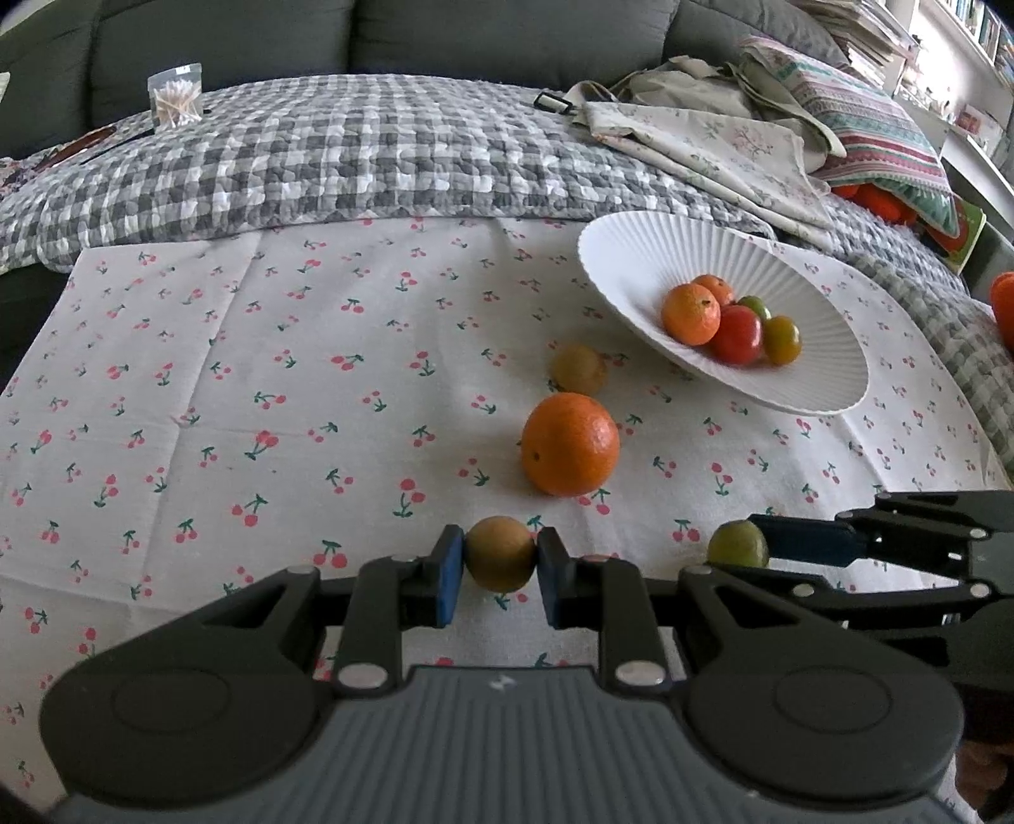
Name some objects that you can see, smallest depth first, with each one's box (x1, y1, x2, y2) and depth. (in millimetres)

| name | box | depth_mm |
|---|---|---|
| orange fruit | [521, 392, 620, 497] | 182 |
| orange fruit | [661, 283, 721, 345] | 247 |
| red cherry tomato | [709, 305, 762, 366] | 259 |
| orange fruit | [692, 274, 735, 307] | 288 |
| white fluted plate | [579, 211, 869, 416] | 305 |
| gray checkered quilt | [0, 75, 1014, 473] | 312 |

